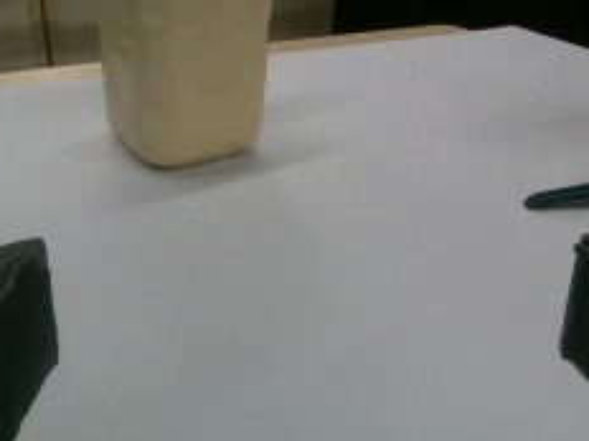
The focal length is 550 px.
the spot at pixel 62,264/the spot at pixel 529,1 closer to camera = The spot at pixel 62,264.
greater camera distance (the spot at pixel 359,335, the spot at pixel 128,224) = The spot at pixel 128,224.
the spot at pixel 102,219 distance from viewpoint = 27.3 centimeters.
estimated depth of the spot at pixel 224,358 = 20.5 centimeters.
